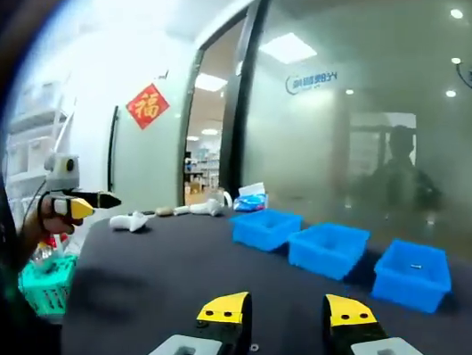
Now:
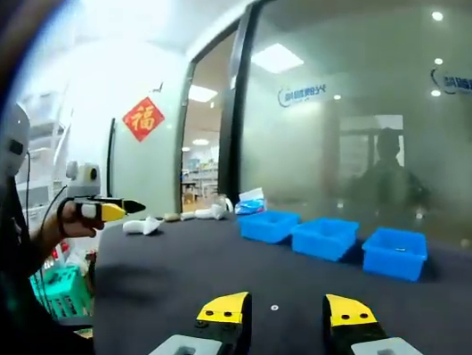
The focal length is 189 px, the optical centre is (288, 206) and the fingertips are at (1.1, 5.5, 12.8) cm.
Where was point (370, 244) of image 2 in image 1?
[382, 265]
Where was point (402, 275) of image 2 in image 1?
[417, 305]
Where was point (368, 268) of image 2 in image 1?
[377, 294]
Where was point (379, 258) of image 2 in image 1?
[392, 281]
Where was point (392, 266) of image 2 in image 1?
[405, 292]
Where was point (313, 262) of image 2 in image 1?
[312, 276]
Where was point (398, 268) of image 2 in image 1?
[412, 296]
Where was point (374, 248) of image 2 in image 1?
[387, 270]
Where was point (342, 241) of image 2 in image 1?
[349, 256]
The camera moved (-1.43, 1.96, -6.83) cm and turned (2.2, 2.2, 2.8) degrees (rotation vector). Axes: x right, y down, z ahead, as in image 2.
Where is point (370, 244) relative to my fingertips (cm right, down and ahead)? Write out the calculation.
In image 1: (382, 265)
Lens distortion: too large to triangulate
Depth by eye ≈ 32.2 cm
Right of the camera ≈ 15.2 cm
Down from the camera ≈ 7.2 cm
Offset = (right, down, depth) - fingertips = (15.2, 7.2, 32.2) - (1.1, 5.5, 12.8) = (14.1, 1.7, 19.4) cm
If I closed now, would that point be between the fingertips? no
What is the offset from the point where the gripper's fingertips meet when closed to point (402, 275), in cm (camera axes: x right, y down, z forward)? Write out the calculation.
In image 1: (417, 305)
Lens distortion: too large to triangulate
Depth by eye ≈ 27.2 cm
Right of the camera ≈ 20.0 cm
Down from the camera ≈ 12.1 cm
Offset = (right, down, depth) - fingertips = (20.0, 12.1, 27.2) - (1.1, 5.5, 12.8) = (18.9, 6.6, 14.4) cm
If I closed now, would that point be between the fingertips? no
